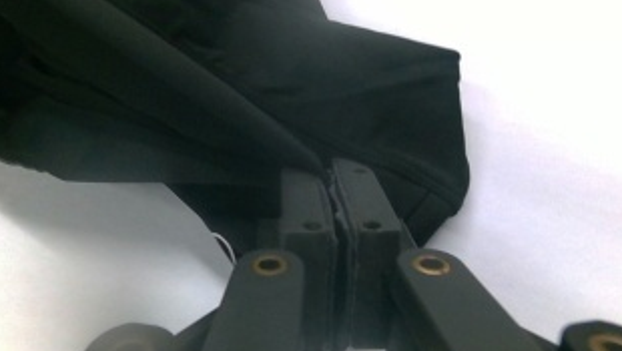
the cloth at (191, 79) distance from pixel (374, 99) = 0.057 m
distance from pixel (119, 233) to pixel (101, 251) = 0.008 m
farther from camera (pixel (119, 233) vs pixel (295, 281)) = Pixel (119, 233)
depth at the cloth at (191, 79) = 0.125 m
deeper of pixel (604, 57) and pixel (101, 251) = Pixel (604, 57)
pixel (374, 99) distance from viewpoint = 0.139 m
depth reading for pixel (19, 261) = 0.138 m
